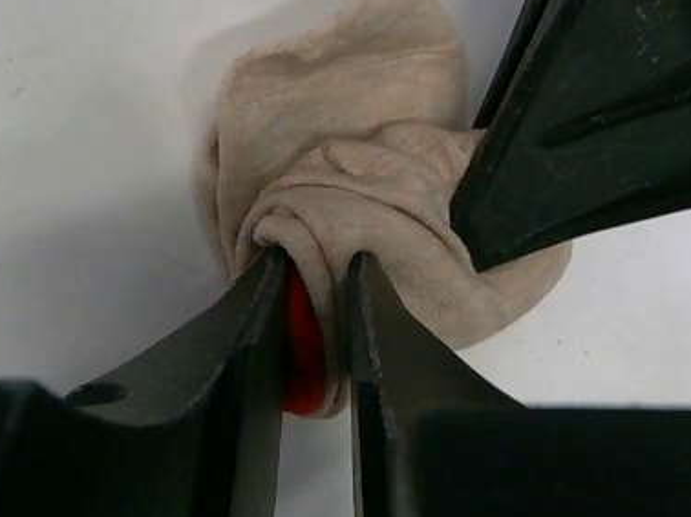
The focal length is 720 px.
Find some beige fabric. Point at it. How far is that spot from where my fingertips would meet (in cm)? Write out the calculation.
Where the fingertips would meet: pixel (321, 265), depth ≈ 14.9 cm
Beige fabric: pixel (339, 152), depth ≈ 15.3 cm
Ahead = object depth - fingertip depth = 15.3 - 14.9 = 0.4 cm
Right of the fingertips ≈ 0.4 cm
Down from the fingertips ≈ -2.4 cm
Total distance = sqrt(ahead^2 + right^2 + down^2) = sqrt(0.4^2 + 0.4^2 + (-2.4)^2) = 2.5 cm
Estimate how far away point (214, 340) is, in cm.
9.4
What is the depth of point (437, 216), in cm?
15.4
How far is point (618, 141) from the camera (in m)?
0.154
